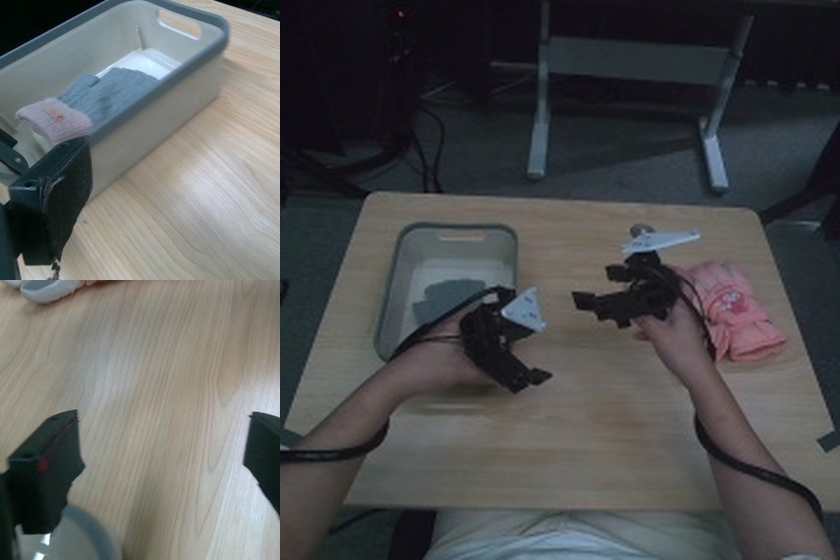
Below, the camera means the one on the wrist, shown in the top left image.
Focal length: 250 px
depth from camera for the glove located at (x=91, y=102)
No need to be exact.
Around 12 inches

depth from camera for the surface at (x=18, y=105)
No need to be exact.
Around 14 inches

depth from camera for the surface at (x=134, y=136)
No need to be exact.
Around 10 inches

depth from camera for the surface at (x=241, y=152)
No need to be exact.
Around 10 inches

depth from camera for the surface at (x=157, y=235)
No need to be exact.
Around 9 inches

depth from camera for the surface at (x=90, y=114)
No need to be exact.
Around 12 inches

